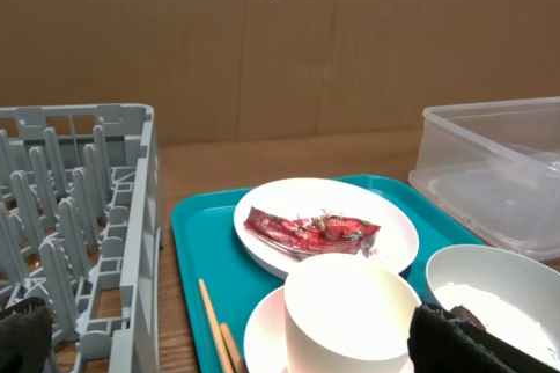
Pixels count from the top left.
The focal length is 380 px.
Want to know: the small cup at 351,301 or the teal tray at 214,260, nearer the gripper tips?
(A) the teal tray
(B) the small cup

B

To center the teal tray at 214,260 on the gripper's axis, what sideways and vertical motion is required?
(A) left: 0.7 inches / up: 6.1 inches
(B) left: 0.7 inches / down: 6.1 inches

B

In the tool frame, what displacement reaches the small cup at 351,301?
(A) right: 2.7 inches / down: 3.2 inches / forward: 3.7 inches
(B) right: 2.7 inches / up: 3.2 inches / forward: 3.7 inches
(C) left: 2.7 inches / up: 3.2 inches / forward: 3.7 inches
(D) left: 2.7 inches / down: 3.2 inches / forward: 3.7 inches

A

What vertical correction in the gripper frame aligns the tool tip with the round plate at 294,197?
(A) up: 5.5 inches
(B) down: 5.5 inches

B

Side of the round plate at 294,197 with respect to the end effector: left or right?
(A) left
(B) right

B

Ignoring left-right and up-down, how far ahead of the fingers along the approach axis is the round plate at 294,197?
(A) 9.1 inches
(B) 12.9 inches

B

